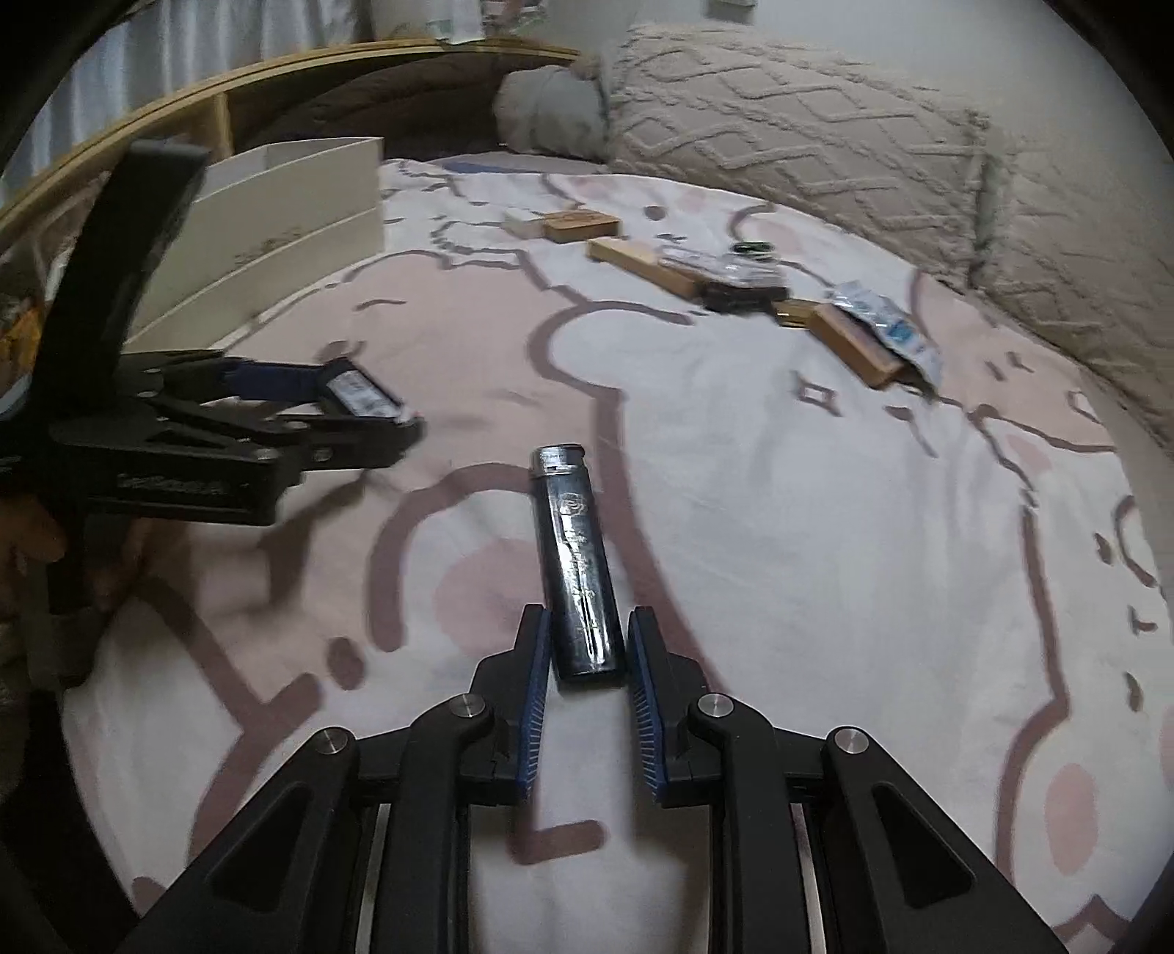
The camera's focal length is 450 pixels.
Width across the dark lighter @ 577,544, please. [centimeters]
~1.8 cm.
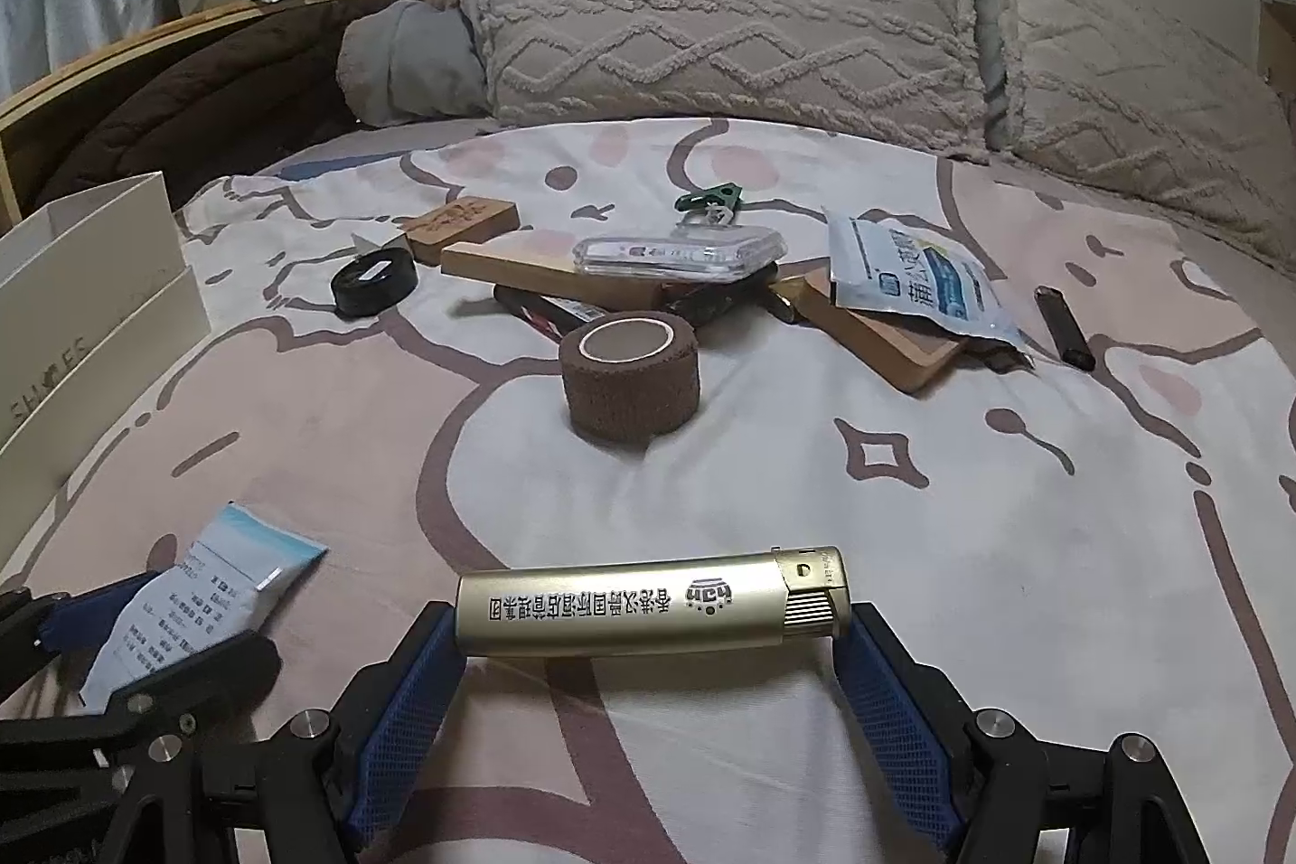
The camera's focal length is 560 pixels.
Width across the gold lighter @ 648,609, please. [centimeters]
~1.8 cm.
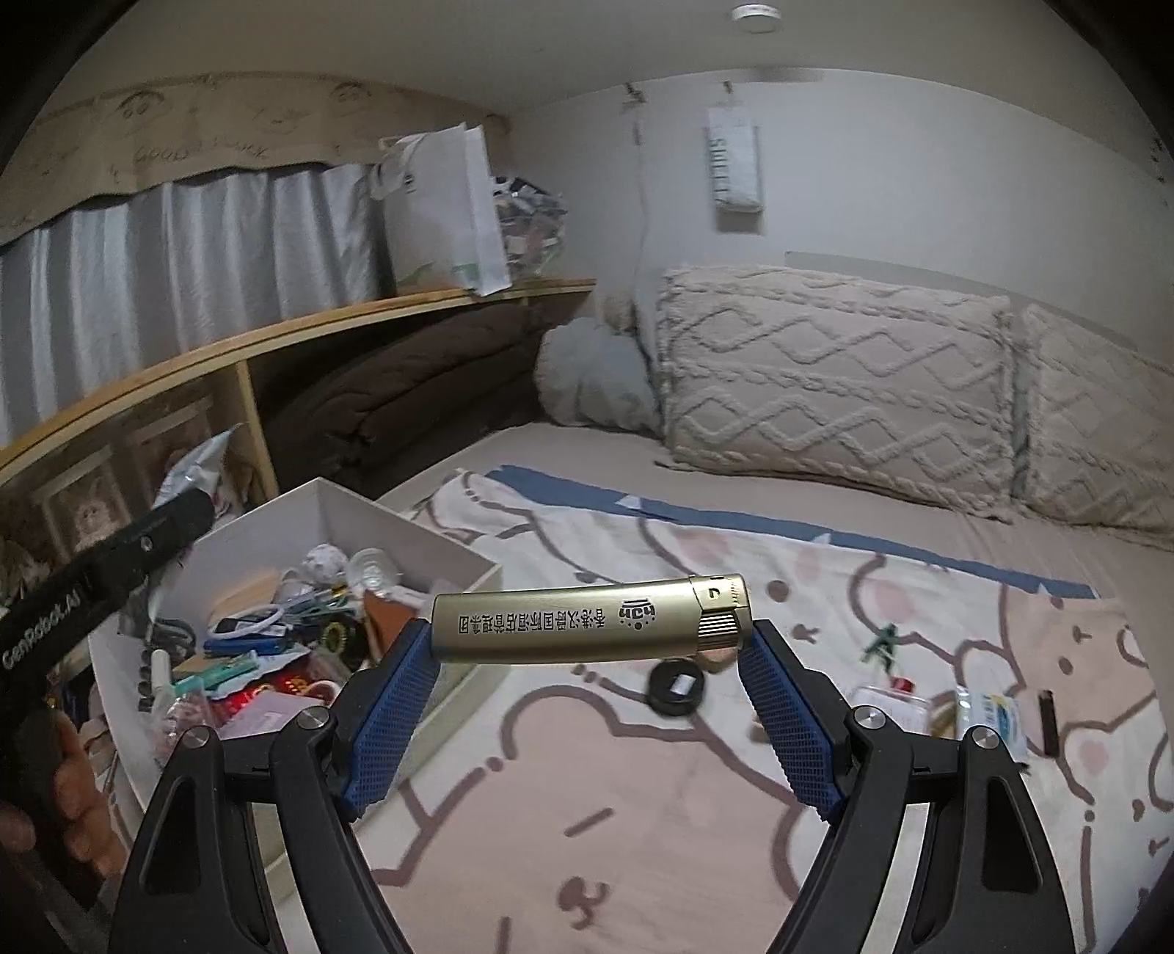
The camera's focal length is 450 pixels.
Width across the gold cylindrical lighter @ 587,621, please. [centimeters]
~1.9 cm.
